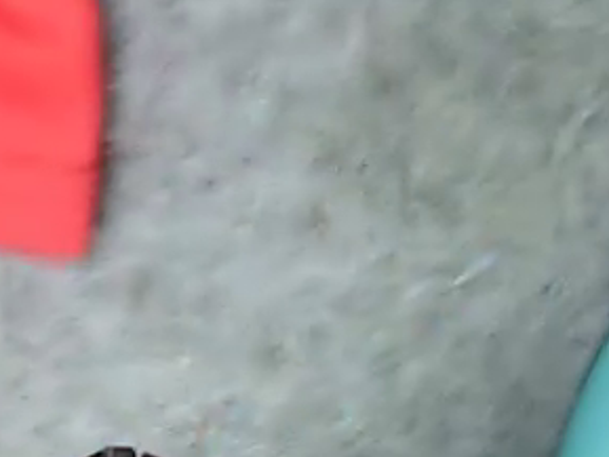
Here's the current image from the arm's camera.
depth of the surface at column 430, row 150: 0.190 m.
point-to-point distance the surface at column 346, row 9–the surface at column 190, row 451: 0.096 m.
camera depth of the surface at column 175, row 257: 0.190 m.
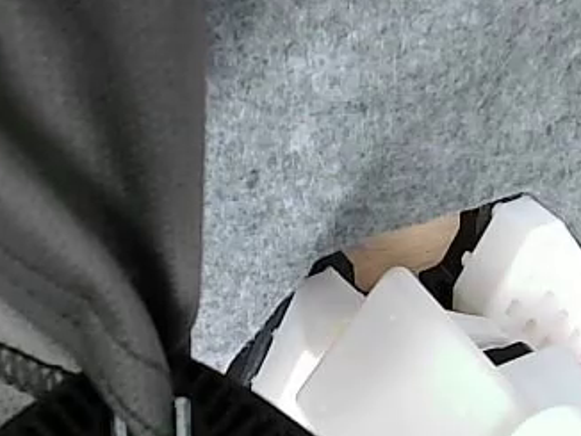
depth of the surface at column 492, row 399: 0.140 m.
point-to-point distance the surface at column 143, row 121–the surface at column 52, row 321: 0.035 m.
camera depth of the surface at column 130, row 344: 0.123 m.
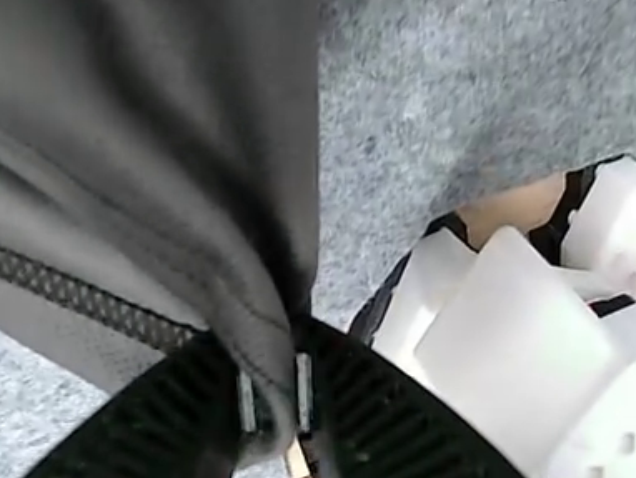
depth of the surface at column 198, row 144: 0.129 m.
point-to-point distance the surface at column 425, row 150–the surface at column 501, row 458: 0.102 m.
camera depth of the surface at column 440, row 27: 0.168 m.
